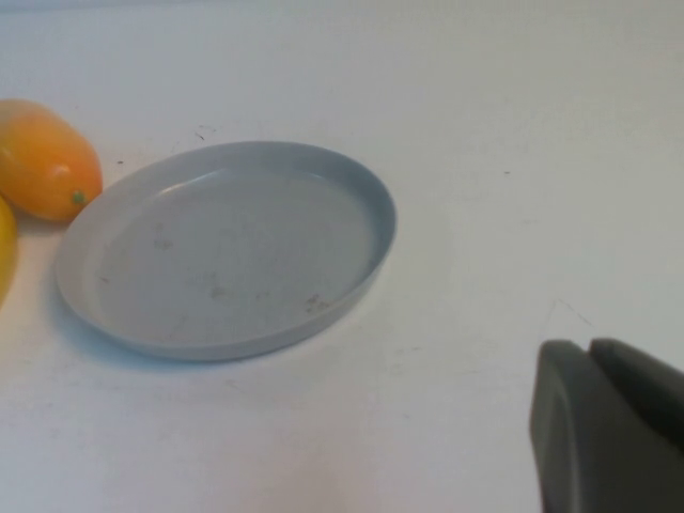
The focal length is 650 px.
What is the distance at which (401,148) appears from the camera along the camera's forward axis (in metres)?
0.47

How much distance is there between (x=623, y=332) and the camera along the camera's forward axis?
319 mm

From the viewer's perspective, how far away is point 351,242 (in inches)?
15.17

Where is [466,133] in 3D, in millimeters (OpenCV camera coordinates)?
(92, -100, 473)

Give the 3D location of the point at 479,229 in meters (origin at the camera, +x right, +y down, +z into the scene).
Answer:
(0.083, -0.025, 0.388)

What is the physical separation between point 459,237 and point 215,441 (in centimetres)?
18.4

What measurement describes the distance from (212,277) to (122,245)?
7.1 cm

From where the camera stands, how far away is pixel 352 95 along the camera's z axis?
1.751 ft

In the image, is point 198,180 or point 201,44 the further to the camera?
point 201,44

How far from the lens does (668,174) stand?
1.357 ft

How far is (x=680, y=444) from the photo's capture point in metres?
0.08

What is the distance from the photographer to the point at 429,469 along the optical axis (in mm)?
272

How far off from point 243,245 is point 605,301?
0.675 ft

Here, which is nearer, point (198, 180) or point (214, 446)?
point (214, 446)

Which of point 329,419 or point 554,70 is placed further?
point 554,70

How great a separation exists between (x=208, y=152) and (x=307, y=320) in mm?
185

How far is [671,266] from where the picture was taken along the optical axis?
35.1 centimetres

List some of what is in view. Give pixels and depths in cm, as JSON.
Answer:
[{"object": "grey plate", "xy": [224, 250], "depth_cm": 39.1}, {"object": "mango", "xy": [43, 160], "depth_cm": 40.1}]
